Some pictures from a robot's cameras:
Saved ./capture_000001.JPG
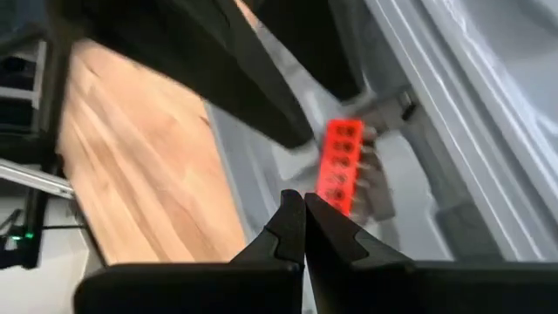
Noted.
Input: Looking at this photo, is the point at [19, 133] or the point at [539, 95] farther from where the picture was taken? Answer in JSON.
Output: {"value": "point at [19, 133]"}
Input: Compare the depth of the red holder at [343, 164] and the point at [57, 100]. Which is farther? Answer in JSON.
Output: {"value": "point at [57, 100]"}
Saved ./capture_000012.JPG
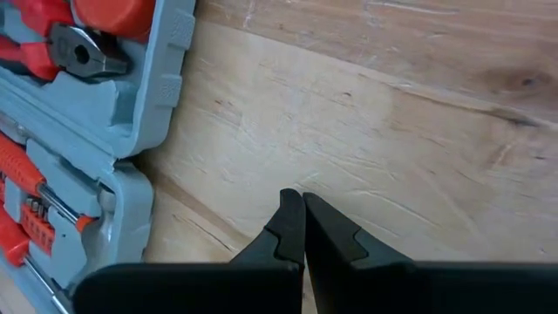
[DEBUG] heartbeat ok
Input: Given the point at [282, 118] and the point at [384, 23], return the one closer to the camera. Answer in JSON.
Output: {"value": "point at [384, 23]"}
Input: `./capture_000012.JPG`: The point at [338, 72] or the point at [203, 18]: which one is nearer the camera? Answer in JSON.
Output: {"value": "point at [338, 72]"}
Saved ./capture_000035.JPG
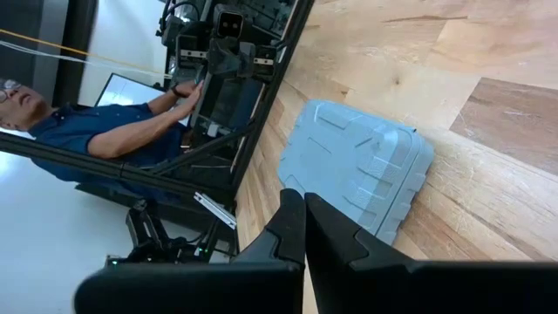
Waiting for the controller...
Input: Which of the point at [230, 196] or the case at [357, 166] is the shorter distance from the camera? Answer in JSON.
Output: {"value": "case at [357, 166]"}
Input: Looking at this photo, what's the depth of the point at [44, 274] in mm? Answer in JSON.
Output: {"value_mm": 2034}
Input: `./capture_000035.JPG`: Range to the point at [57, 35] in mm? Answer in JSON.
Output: {"value_mm": 2322}
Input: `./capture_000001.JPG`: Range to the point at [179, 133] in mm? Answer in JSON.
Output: {"value_mm": 252}
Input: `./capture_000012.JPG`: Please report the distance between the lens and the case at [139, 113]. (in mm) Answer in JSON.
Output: {"value_mm": 114}
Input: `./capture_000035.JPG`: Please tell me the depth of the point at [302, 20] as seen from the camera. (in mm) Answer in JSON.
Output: {"value_mm": 649}
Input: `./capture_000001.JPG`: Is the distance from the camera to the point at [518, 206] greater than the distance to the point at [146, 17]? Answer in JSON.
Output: {"value": true}
